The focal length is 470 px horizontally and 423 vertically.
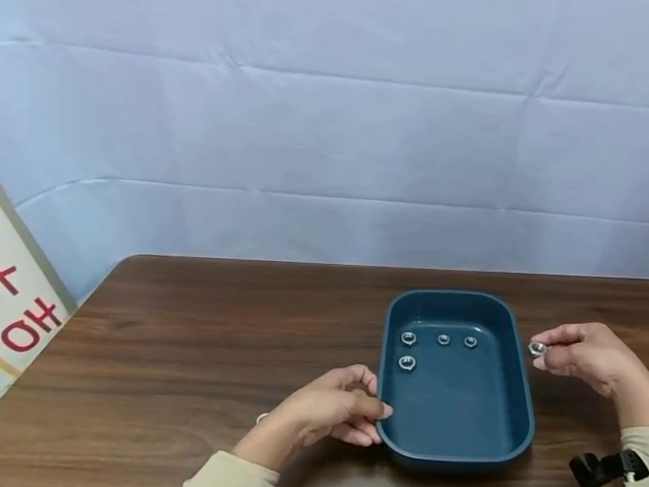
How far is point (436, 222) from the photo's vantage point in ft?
2.259

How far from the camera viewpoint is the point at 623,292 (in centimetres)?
70.1

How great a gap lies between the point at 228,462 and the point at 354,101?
0.435 meters

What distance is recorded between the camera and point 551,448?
502 mm

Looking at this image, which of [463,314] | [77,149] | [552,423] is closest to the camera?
[552,423]

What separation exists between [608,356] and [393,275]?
399mm

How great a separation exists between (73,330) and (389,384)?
44.9 cm

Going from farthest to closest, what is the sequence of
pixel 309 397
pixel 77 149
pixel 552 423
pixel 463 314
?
pixel 77 149
pixel 463 314
pixel 552 423
pixel 309 397

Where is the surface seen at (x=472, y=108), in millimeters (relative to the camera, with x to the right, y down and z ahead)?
(177, -183, 543)

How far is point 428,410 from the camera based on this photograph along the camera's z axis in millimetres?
556

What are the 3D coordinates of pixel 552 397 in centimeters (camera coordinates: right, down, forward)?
(27.9, 21.3, 54.9)

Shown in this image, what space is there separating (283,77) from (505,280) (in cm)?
50.1

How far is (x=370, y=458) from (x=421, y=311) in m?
0.212

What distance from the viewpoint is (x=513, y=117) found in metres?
0.538

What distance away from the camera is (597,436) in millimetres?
502

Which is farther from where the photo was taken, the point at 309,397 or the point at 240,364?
the point at 240,364

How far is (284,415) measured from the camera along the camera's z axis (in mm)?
452

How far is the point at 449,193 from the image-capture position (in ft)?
2.118

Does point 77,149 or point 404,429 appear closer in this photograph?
point 404,429

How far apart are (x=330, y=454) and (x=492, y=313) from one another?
28.0cm

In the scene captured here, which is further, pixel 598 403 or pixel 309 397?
pixel 598 403

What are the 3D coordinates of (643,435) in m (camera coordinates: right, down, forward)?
(0.278, 0.190, 0.375)

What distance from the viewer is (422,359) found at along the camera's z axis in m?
0.623
